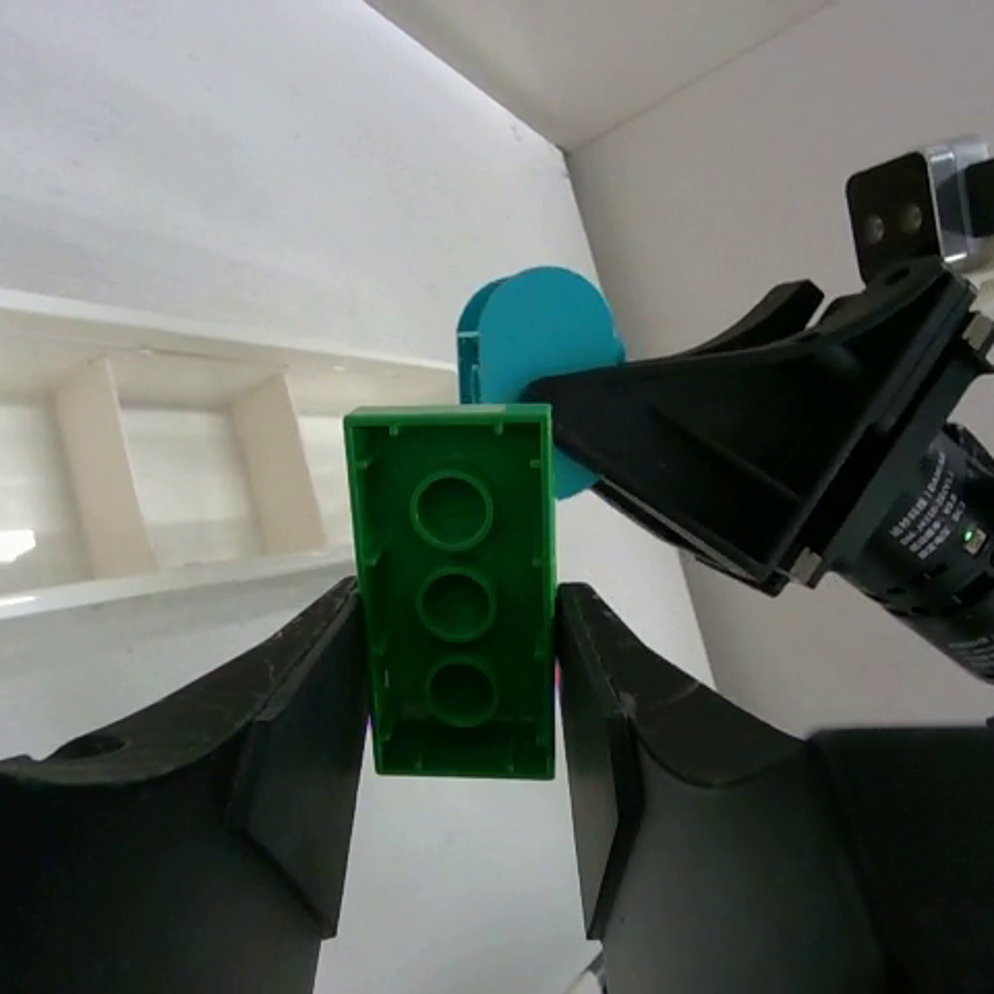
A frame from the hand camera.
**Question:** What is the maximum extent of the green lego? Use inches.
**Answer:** 2.4

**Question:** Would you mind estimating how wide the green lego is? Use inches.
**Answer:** 1.2

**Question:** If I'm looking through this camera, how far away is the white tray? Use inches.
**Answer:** 11.9

